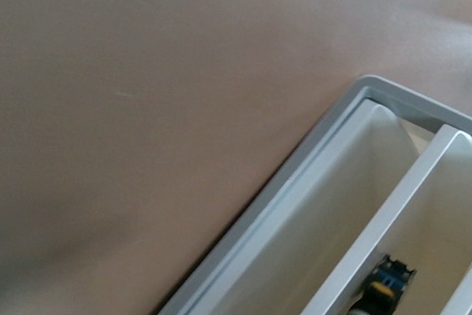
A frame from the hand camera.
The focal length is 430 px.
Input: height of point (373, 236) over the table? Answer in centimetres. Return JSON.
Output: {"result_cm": 8.8}
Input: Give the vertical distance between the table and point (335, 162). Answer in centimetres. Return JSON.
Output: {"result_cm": 2.8}
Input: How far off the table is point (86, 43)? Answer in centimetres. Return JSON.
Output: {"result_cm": 0.0}
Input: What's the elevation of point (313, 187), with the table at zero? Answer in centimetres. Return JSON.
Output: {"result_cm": 2.8}
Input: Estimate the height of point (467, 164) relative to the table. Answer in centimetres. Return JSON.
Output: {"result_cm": 10.2}
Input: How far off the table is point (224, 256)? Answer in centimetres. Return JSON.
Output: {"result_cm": 1.6}
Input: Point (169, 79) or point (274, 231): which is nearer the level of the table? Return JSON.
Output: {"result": "point (169, 79)"}
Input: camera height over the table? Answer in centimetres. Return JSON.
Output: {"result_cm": 15.0}
